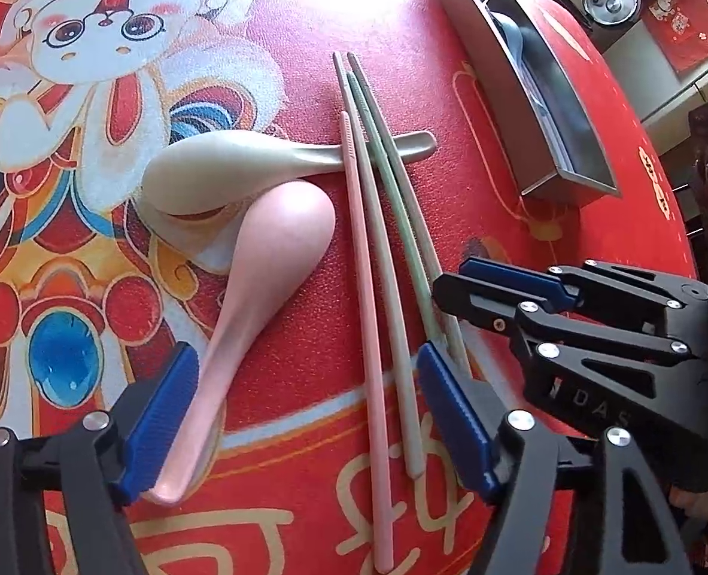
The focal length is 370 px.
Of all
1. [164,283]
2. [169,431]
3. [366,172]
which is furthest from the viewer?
[366,172]

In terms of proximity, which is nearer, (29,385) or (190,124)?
(29,385)

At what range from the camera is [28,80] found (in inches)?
4.70

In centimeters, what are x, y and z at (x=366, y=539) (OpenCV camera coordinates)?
(0.9, 11.6, 14.1)

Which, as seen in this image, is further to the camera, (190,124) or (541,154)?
(541,154)

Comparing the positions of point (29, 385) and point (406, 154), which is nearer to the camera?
point (29, 385)

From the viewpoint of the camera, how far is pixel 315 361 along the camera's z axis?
6.00 inches

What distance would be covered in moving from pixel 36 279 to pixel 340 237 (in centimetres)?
14.0

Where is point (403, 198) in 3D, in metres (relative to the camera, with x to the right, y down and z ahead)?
(0.025, -0.043, 0.177)

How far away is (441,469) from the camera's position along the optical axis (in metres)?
0.163

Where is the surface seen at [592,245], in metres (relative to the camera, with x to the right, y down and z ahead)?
(0.199, -0.030, 0.259)

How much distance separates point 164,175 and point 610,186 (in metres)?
0.288

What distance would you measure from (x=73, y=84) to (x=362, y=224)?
17.3 centimetres

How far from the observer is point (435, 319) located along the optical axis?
0.170m

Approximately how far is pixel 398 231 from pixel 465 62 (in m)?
0.187

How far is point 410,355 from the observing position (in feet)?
0.557

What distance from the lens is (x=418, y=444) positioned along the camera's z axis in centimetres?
15.3

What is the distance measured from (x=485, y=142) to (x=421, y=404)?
0.178 m

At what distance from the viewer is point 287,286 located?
14.1 centimetres

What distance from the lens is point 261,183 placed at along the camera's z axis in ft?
0.493

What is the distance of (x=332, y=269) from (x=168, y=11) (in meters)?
0.197

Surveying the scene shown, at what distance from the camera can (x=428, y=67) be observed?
0.233m

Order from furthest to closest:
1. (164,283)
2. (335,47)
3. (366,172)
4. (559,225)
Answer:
1. (559,225)
2. (335,47)
3. (366,172)
4. (164,283)
